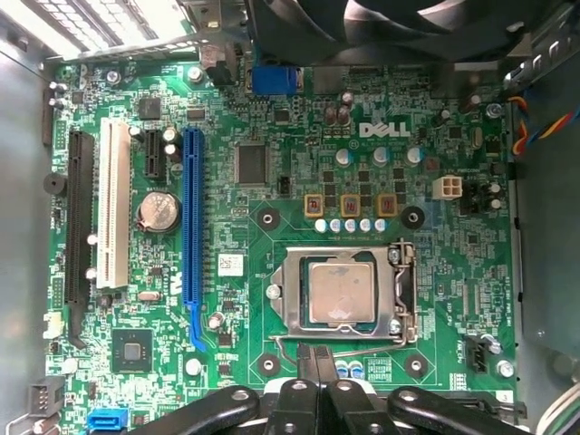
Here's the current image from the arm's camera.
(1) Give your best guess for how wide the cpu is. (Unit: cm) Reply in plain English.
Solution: In reality, the cpu is 3 cm wide.
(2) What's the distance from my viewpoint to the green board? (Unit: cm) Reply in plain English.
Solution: The green board is at a depth of 19 cm.
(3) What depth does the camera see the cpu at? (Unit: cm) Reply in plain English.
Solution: Relative to the camera, the cpu sits at a depth of 18 cm.
